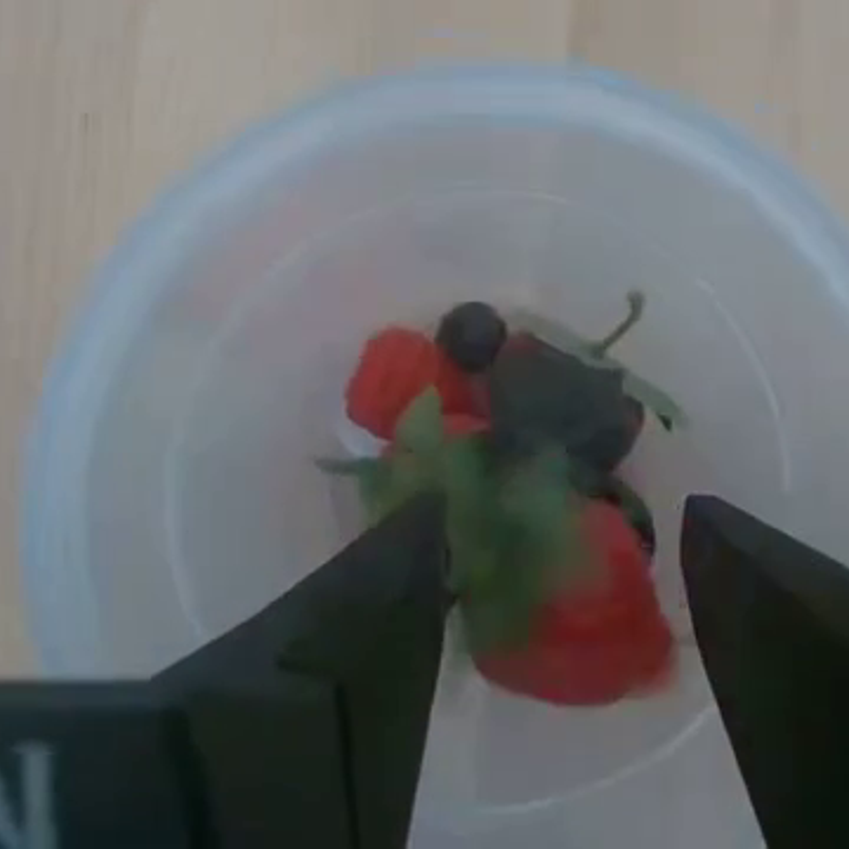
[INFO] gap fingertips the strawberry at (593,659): 1.6cm
